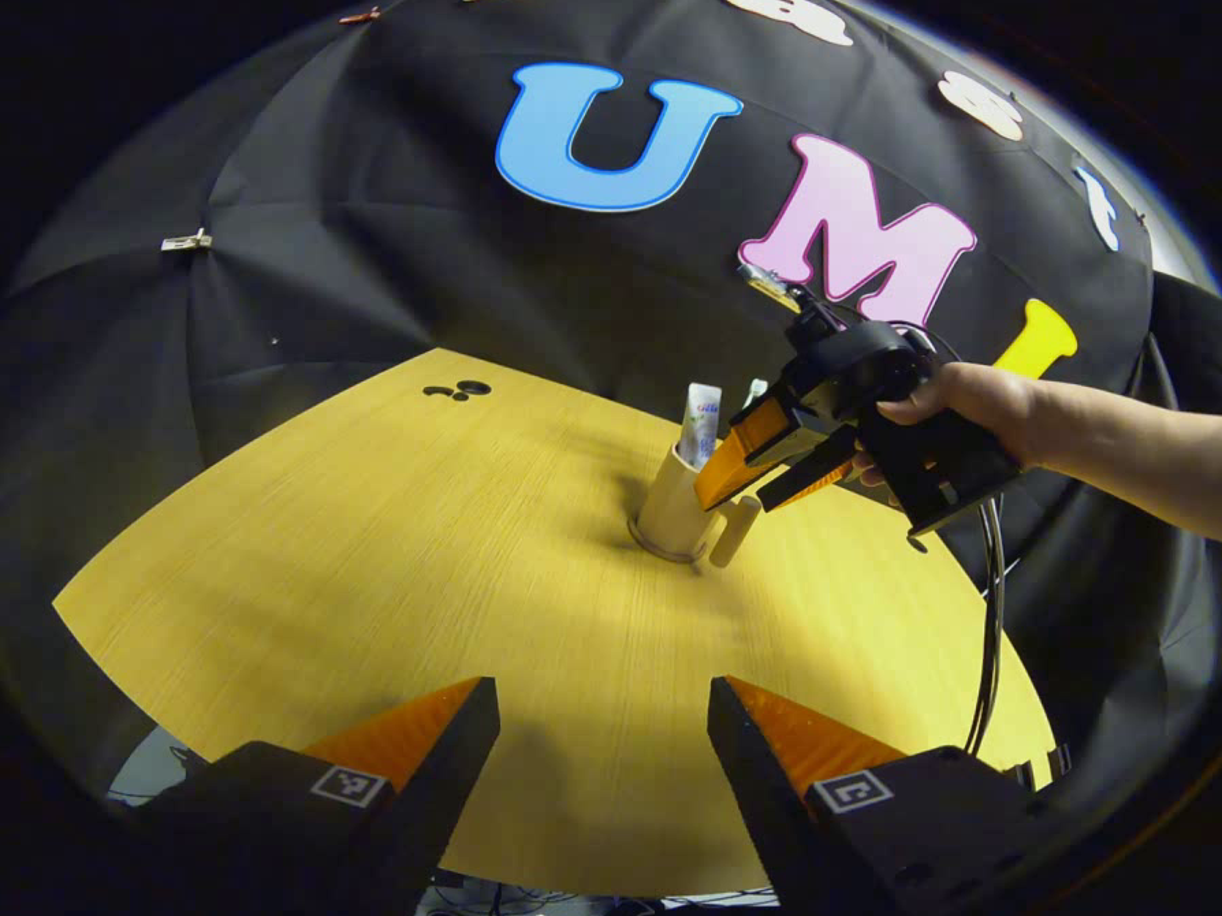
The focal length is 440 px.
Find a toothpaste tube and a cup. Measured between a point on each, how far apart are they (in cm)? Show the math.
Toothpaste tube: pixel (699, 431), depth ~ 38.1 cm
Cup: pixel (674, 522), depth ~ 38.9 cm
Gap in the image plane ~ 9.5 cm
Depth gap = 38.9 - 38.1 = 0.8 cm
Distance = sqrt(gap in the image plane**2 + depth gap**2) = sqrt(9.5**2 + 0.8**2) = 9.5 cm
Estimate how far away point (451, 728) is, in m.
0.11
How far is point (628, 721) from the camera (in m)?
0.24
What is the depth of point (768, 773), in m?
0.09
